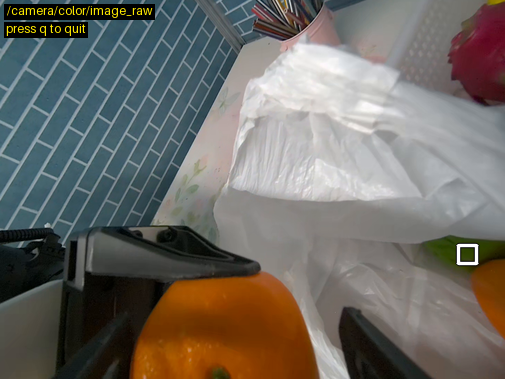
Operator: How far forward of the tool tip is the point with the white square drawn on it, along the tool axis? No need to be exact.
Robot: Around 9 cm
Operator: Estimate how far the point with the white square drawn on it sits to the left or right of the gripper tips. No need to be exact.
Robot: Right: 20 cm
